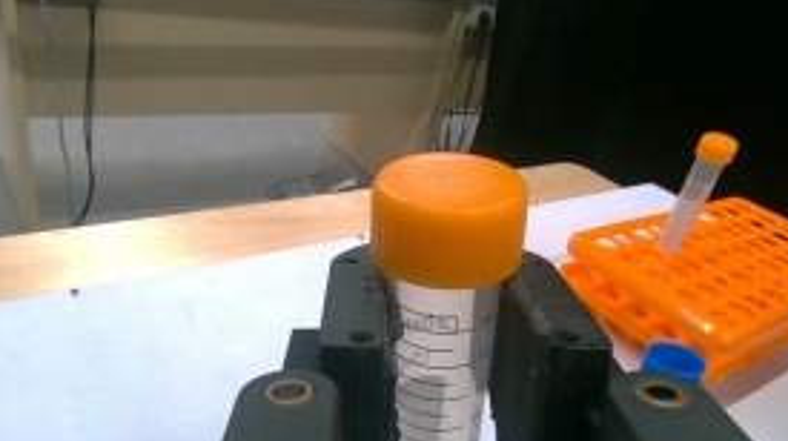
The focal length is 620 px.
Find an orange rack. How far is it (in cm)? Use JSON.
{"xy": [757, 282], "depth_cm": 41.5}
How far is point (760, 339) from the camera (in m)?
0.379
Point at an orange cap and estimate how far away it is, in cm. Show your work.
Location: (451, 196)
Edges: (373, 220), (522, 220)
Span in pixels = 522 - 373 = 149 px
Actual span ~ 2.2 cm
Distance = focal length * actual span / span in pixels = 620 * 2.2 / 149 = 9.2 cm
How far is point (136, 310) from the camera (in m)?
0.348
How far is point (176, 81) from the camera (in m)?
1.500
